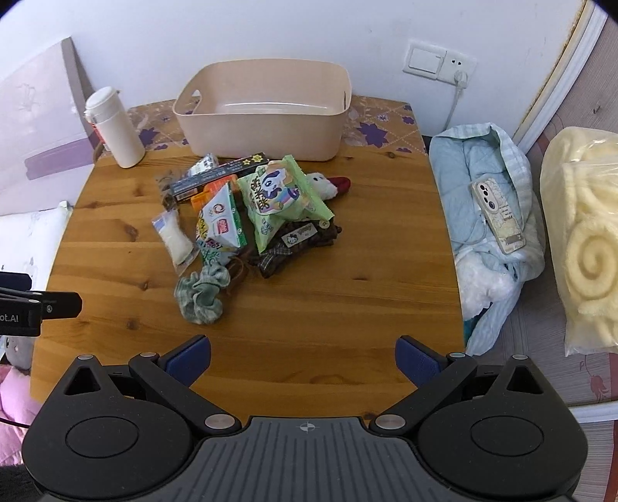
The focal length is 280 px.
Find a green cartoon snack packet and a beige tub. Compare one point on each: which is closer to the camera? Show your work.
Green cartoon snack packet: at (277, 194), depth ≈ 33.8 cm
Beige tub: at (277, 96), depth ≈ 51.9 cm
Depths: 33.8 < 51.9
Closer: green cartoon snack packet
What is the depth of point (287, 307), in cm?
36.2
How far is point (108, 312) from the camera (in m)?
0.348
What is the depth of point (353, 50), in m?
0.494
